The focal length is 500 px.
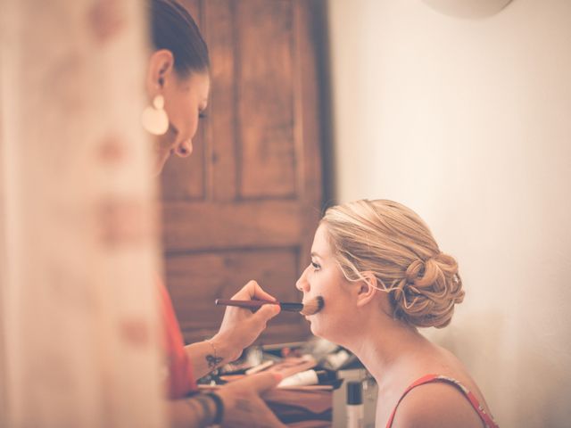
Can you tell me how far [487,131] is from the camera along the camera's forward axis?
108cm

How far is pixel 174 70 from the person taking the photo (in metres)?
0.70

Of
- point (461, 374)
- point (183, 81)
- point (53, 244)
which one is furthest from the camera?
point (461, 374)

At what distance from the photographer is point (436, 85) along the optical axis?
4.04ft

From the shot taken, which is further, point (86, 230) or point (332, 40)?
point (332, 40)

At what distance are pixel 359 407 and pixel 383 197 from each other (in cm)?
60

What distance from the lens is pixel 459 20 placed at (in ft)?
3.75

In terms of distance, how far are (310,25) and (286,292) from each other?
0.99 meters

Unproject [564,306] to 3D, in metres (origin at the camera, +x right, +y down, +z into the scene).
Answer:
(0.50, 0.17, 0.91)

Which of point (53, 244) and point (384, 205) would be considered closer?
point (53, 244)

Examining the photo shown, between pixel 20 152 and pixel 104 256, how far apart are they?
0.11 m

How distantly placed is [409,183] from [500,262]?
36 centimetres

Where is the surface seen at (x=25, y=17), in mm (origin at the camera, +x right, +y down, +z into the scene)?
(-209, -158, 403)

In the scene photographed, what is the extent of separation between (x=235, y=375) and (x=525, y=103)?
0.87 m

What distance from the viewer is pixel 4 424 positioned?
15.6 inches

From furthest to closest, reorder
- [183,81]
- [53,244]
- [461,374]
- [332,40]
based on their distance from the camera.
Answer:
[332,40] > [461,374] > [183,81] > [53,244]

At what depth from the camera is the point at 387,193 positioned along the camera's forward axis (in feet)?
4.66

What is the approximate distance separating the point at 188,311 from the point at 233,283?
0.18 meters

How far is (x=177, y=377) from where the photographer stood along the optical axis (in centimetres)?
60

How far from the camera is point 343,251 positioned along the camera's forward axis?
101 cm

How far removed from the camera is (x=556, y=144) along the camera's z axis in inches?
36.0

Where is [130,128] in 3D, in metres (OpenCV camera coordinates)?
(-0.13, -0.07, 0.42)

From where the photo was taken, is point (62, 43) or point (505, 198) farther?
point (505, 198)
